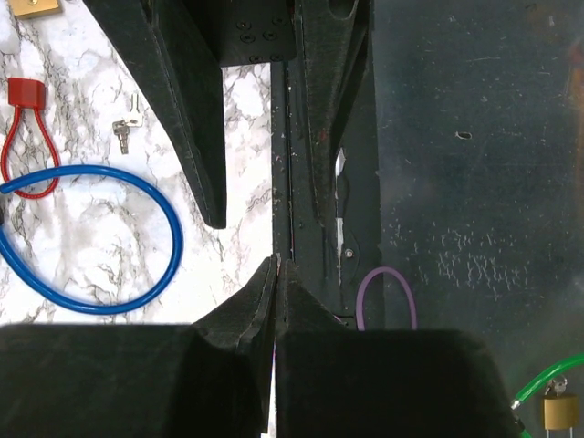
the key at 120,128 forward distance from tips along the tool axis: 0.295 metres
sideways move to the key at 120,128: 0.211 metres left
